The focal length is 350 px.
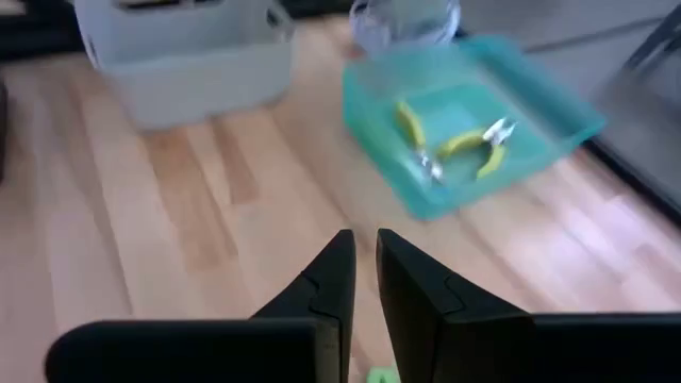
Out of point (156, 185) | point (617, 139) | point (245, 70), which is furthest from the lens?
point (617, 139)

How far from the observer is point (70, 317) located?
25.0cm

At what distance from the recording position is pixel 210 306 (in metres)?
0.27

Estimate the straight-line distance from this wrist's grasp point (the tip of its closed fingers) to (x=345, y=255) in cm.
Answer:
2.5

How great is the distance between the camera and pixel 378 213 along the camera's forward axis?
1.141 ft

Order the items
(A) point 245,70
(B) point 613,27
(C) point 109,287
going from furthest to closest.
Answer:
(B) point 613,27 > (A) point 245,70 > (C) point 109,287

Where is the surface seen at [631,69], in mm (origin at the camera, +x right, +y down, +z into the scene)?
(2056, -841, 2410)

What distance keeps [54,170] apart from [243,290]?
0.21 m

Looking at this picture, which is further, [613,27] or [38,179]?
[613,27]

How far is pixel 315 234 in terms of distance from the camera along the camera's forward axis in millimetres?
322

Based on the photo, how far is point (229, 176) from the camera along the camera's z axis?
34.7 cm

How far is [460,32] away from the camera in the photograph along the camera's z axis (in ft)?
1.83

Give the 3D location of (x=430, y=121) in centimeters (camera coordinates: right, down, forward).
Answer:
(11.7, -8.6, 44.2)

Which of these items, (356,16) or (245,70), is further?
(356,16)

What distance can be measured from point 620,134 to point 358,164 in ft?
7.35

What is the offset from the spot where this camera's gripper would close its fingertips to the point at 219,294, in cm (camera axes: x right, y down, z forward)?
(-10.5, 6.5, 16.8)

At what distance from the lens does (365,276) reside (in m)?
0.30

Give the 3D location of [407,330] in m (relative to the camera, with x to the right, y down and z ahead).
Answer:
(0.017, 0.034, 0.085)

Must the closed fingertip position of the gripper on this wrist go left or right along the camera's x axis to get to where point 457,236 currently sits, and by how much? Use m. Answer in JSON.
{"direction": "right", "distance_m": 0.107}

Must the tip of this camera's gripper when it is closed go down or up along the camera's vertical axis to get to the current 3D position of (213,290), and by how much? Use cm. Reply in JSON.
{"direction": "down", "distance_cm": 6.3}

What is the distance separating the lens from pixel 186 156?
35.3cm

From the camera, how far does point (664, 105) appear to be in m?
2.18

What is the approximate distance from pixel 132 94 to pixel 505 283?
0.39m

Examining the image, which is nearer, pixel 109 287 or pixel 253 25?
pixel 109 287

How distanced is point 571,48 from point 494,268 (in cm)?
285.2

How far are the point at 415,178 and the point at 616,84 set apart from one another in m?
2.70

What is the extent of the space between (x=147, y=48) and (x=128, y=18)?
0.129ft
